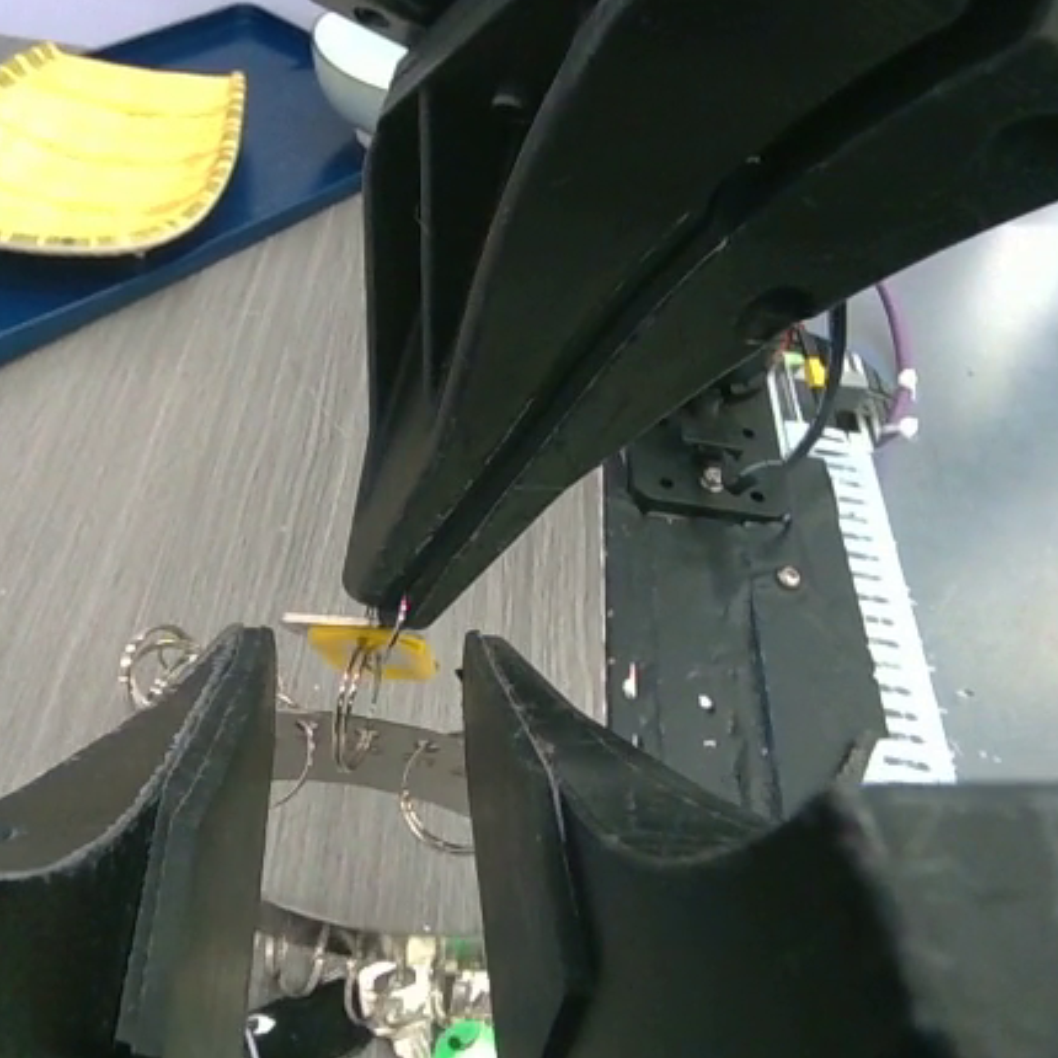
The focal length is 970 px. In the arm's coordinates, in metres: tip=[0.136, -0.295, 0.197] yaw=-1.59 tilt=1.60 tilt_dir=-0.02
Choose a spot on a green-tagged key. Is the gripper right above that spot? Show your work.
Green-tagged key: at (466, 1049)
Spot straight below the gripper: (343, 994)
Error right in the image ~ 0.036 m
Error up in the image ~ -0.013 m
Image right, in the arm's axes = (cos(yaw), sin(yaw)) = (cos(-1.59), sin(-1.59)) = (-0.019, -1.000)
Image up, in the arm's axes = (-sin(yaw), cos(yaw)) = (1.000, -0.019)
Move = error right * image right + error up * image up = 0.036 * (-0.019, -1.000) + (-0.013) * (1.000, -0.019) = (-0.014, -0.036) m
Goal = tip + move = (0.136, -0.295) + (-0.014, -0.036) = (0.122, -0.331) m
Distance to move = sqrt((-0.014)**2 + (-0.036)**2) = 0.039 m
Lined up (within 0.02 m)? 0.039 >= 0.02, so no
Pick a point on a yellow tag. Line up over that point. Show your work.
Yellow tag: at (333, 638)
Spot straight below the gripper: (343, 994)
Error right in the image ~ -0.005 m
Error up in the image ~ 0.013 m
Image right, in the arm's axes = (cos(yaw), sin(yaw)) = (cos(-1.59), sin(-1.59)) = (-0.019, -1.000)
Image up, in the arm's axes = (-sin(yaw), cos(yaw)) = (1.000, -0.019)
Move = error right * image right + error up * image up = -0.005 * (-0.019, -1.000) + 0.013 * (1.000, -0.019) = (0.013, 0.005) m
Goal = tip + move = (0.136, -0.295) + (0.013, 0.005) = (0.149, -0.290) m
Distance to move = sqrt(0.013**2 + 0.005**2) = 0.014 m
Lined up already (within 0.02 m)? 0.014 < 0.02, so yes
